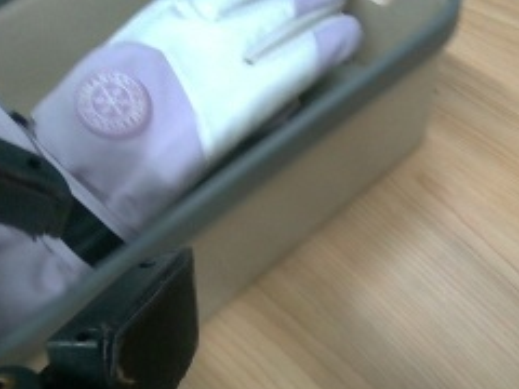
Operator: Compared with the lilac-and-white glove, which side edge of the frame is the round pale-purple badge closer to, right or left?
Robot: left
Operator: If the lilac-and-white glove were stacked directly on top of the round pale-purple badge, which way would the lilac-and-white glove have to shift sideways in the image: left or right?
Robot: left
